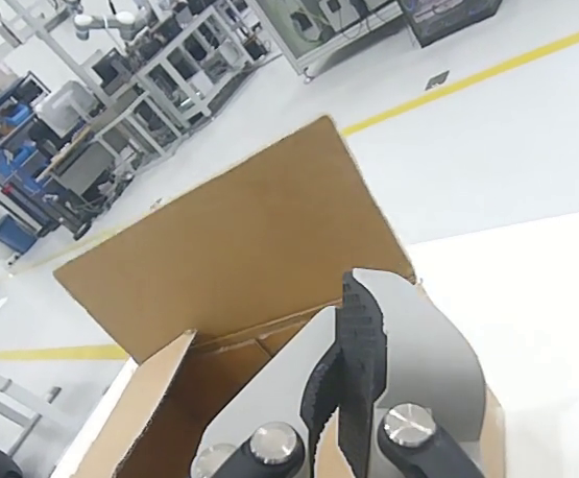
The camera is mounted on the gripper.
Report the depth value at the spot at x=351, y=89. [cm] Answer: Approximately 327.4 centimetres
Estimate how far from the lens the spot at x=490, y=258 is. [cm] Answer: Approximately 52.5 centimetres
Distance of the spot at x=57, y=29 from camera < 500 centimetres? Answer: No
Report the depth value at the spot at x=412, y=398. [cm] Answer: Approximately 9.0 centimetres
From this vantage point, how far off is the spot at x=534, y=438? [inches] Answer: Approximately 13.8 inches
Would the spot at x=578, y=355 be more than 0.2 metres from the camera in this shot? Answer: Yes
